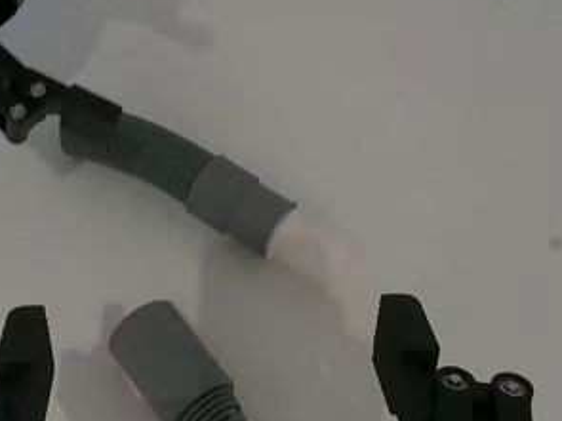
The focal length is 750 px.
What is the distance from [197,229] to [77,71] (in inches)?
4.13

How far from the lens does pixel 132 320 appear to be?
0.26 metres

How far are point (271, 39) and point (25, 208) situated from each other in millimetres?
145

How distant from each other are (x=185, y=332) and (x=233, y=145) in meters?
0.10

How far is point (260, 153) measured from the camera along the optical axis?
0.32m

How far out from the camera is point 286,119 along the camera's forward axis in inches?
13.19

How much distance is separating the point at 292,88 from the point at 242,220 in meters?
0.09

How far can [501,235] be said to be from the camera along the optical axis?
30.8 centimetres

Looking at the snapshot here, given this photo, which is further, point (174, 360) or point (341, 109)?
point (341, 109)

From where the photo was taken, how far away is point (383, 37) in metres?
0.37

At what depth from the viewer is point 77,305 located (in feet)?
0.89

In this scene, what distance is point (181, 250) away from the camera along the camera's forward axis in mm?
290

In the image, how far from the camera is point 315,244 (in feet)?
0.97

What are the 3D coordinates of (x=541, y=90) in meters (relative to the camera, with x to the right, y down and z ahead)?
(0.117, -0.054, 0.358)

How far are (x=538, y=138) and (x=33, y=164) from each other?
0.715 feet

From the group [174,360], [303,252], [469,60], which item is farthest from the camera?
[469,60]

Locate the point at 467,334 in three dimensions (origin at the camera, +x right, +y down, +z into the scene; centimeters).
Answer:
(6.7, 4.5, 28.0)

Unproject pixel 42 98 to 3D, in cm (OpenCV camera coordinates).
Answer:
(-7.3, -3.5, 22.5)

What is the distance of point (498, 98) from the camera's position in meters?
0.35

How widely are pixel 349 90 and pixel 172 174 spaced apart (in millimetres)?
105

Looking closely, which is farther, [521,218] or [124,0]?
[124,0]

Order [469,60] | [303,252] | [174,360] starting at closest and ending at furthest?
[174,360]
[303,252]
[469,60]

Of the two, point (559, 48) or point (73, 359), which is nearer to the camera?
point (73, 359)
